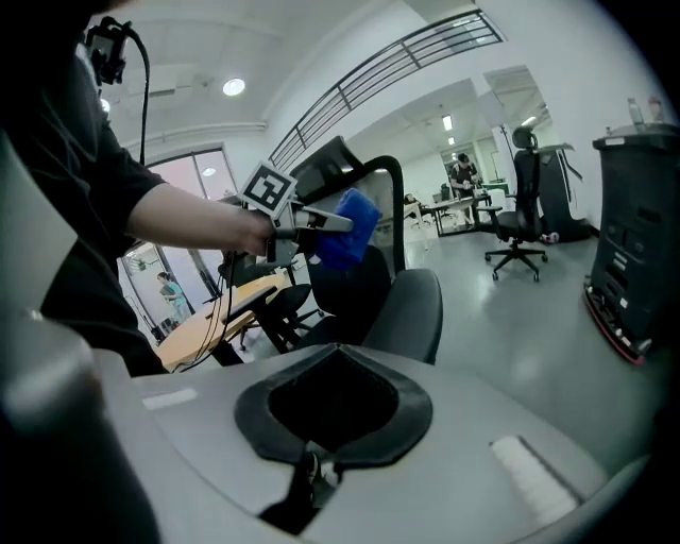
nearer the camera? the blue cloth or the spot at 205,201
spot at 205,201
